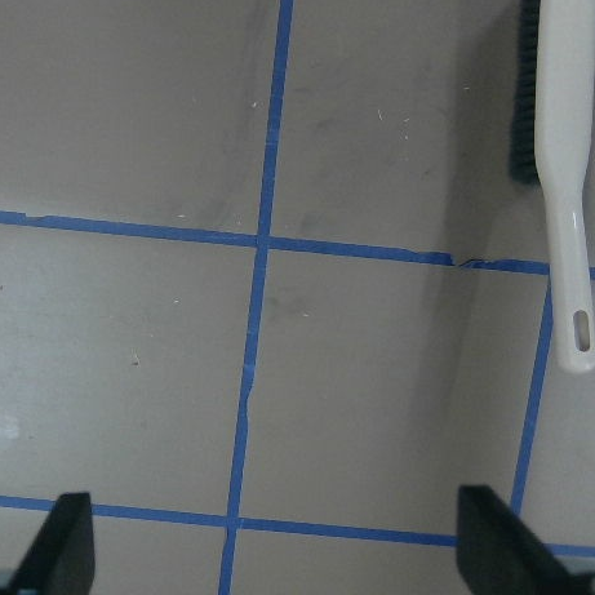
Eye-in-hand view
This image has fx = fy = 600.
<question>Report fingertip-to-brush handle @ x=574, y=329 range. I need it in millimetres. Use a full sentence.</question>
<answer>The brush handle @ x=574, y=329 sits 331 mm from the gripper's fingertips.</answer>
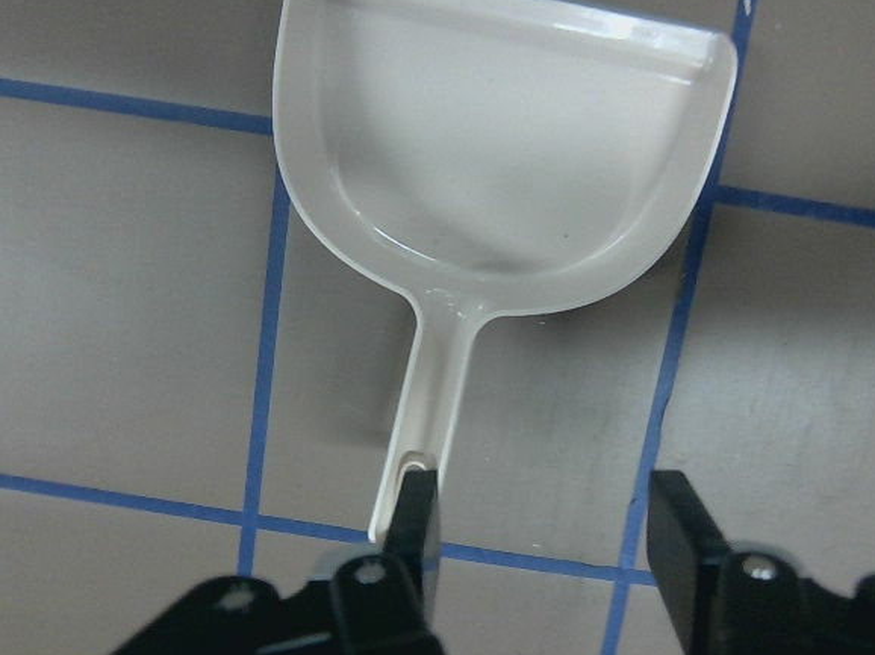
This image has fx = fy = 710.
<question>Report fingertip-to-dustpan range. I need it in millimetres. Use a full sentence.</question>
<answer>The dustpan sits 272 mm from the gripper's fingertips.</answer>
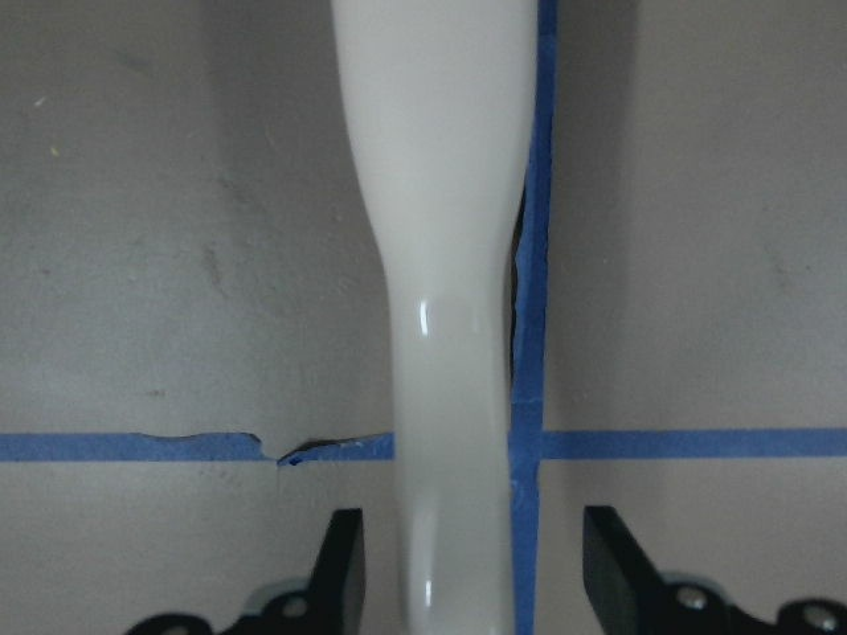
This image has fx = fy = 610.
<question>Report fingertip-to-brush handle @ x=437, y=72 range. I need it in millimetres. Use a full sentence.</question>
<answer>The brush handle @ x=437, y=72 sits 114 mm from the gripper's fingertips.</answer>
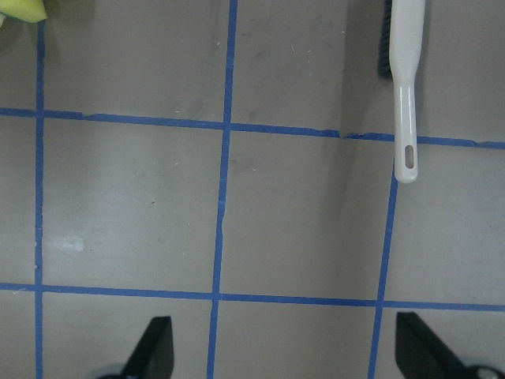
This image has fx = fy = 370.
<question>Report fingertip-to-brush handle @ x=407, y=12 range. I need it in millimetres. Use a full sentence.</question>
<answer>The brush handle @ x=407, y=12 sits 420 mm from the gripper's fingertips.</answer>
